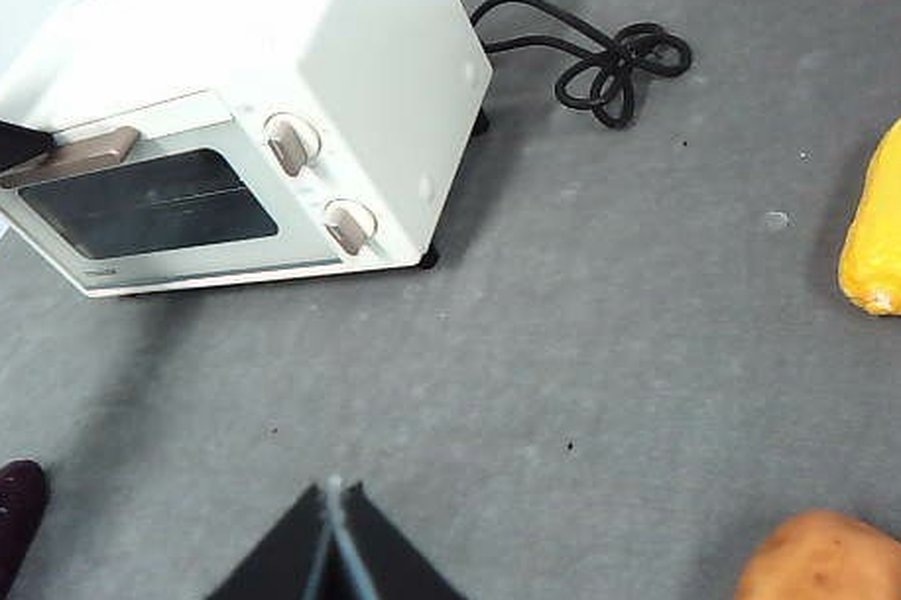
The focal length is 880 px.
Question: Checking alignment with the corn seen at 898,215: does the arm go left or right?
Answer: right

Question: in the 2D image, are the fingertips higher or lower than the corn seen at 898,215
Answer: lower

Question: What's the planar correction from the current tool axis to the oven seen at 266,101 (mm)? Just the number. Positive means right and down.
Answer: (-43, -10)

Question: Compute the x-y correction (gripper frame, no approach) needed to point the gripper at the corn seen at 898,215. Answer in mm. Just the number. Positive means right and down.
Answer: (274, 32)

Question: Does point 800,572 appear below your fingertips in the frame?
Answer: yes

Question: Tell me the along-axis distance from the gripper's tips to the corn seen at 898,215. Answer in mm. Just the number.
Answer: 312

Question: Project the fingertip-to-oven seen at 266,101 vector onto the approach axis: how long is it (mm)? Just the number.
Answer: 426

